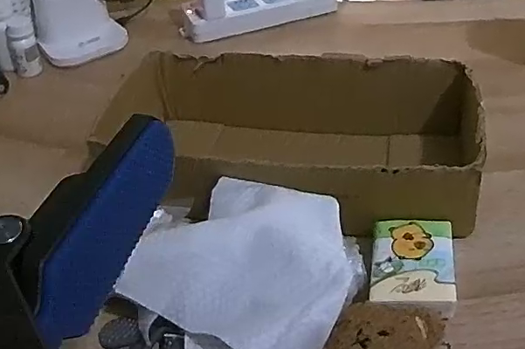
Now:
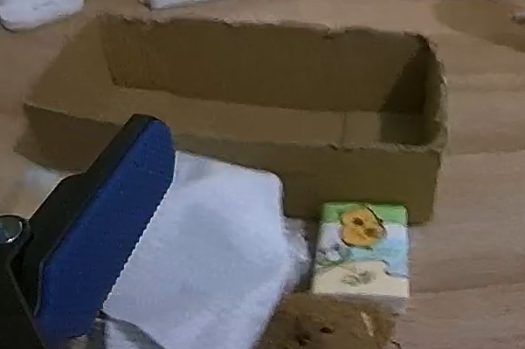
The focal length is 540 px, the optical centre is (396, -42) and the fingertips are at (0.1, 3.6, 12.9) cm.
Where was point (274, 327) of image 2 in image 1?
[338, 333]
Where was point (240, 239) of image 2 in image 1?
[304, 256]
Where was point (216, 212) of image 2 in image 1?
[282, 232]
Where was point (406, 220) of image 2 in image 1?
[451, 233]
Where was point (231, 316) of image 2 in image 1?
[299, 325]
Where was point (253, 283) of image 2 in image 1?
[318, 294]
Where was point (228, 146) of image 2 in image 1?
[285, 172]
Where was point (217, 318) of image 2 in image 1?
[287, 327]
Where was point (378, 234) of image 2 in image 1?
[427, 246]
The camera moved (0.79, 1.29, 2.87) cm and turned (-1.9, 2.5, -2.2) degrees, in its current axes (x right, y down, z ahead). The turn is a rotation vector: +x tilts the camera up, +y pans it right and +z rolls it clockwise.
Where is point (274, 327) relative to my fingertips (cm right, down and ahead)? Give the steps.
Match in image 1: (338, 333)
Lens distortion: too large to triangulate
Estimated depth ≈ 18.9 cm
Right of the camera ≈ -5.3 cm
Down from the camera ≈ 16.0 cm
Offset = (right, down, depth) − fingertips = (-5.3, 16.0, 18.9) − (0.1, 3.6, 12.9) = (-5.4, 12.4, 6.0) cm
Is that point where the fingertips would close? no
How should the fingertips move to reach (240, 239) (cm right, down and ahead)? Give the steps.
Match in image 1: (304, 256)
Lens distortion: too large to triangulate
Estimated depth ≈ 20.0 cm
Right of the camera ≈ -6.6 cm
Down from the camera ≈ 12.0 cm
Offset = (right, down, depth) − fingertips = (-6.6, 12.0, 20.0) − (0.1, 3.6, 12.9) = (-6.7, 8.4, 7.1) cm
Is that point where the fingertips would close? no
